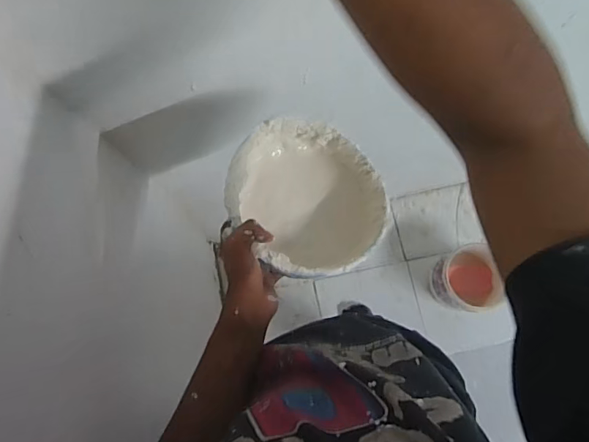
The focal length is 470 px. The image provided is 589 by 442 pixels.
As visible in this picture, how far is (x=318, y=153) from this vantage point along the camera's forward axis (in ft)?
1.931

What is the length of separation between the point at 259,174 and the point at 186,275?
183mm

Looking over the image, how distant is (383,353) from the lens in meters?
0.476

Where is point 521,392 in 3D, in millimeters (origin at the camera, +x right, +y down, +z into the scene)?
(124, 94, 255)

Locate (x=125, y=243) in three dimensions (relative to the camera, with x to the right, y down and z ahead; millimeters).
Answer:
(-243, 32, 670)

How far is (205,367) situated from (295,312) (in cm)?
96.0

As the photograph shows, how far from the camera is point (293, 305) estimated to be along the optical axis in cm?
140.7

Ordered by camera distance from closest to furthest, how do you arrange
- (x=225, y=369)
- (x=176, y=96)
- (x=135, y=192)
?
(x=225, y=369)
(x=176, y=96)
(x=135, y=192)

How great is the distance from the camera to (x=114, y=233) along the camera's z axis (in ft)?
2.125

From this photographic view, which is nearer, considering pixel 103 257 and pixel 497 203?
pixel 497 203

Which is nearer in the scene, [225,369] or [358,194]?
[225,369]

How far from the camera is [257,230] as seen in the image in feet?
1.584

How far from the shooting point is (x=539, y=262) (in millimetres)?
243

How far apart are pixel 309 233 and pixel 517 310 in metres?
0.349

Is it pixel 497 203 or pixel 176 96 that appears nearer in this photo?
pixel 497 203

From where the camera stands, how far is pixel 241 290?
47.5 cm

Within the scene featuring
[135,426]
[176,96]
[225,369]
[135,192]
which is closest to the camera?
[225,369]

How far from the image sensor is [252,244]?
0.486 m

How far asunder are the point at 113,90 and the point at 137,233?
25.1cm

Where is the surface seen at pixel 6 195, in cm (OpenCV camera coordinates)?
(-25.1, -2.2, 40.6)

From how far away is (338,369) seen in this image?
0.374 m

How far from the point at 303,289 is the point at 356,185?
2.776 ft

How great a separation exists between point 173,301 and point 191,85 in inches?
11.38
